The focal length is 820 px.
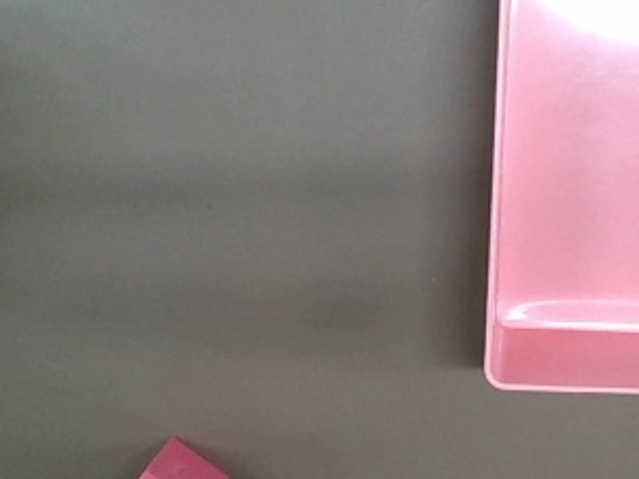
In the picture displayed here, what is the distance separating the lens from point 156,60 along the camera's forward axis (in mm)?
646

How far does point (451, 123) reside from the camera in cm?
61.6

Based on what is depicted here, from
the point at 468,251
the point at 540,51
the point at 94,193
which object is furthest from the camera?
the point at 94,193

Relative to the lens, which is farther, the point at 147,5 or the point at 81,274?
the point at 81,274

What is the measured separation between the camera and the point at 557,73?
59.2cm

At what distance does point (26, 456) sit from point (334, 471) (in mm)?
266

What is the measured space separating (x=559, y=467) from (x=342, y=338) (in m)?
0.210

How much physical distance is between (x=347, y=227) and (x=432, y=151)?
0.296ft

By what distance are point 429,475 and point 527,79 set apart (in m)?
0.336

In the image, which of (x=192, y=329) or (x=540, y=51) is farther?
(x=192, y=329)

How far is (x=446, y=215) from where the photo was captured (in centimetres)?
63.3

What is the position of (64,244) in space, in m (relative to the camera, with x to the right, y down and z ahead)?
(-0.201, 0.004, 0.695)

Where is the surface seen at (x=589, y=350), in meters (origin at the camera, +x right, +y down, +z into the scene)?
(0.202, 0.084, 0.595)

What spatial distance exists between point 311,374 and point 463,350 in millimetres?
127

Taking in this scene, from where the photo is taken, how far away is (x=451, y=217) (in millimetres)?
633

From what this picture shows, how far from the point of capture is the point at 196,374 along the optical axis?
2.302 ft

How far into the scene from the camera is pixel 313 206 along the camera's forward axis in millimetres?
650

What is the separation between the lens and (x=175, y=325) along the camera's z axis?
0.695 meters

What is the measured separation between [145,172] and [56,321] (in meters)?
0.150

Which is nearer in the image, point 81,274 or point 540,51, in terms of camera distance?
point 540,51

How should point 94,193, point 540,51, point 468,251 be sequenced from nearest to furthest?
point 540,51 → point 468,251 → point 94,193

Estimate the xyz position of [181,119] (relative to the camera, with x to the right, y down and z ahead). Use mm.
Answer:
(-104, -93, 653)

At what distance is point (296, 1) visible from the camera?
616 millimetres
